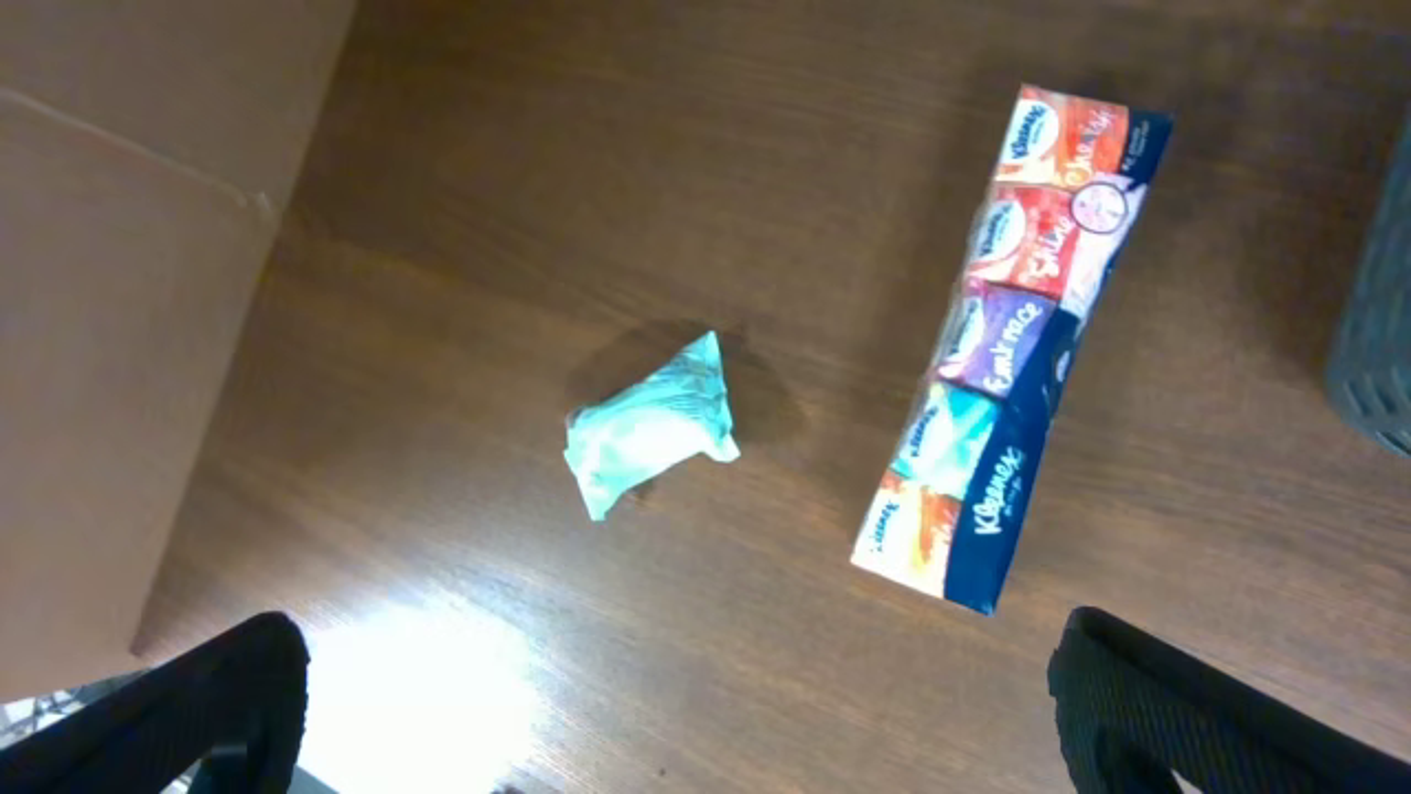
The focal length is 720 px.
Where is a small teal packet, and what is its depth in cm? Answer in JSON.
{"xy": [664, 422], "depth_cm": 42.4}
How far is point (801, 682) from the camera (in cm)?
42.5
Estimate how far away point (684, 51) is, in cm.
49.6
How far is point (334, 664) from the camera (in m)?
0.087
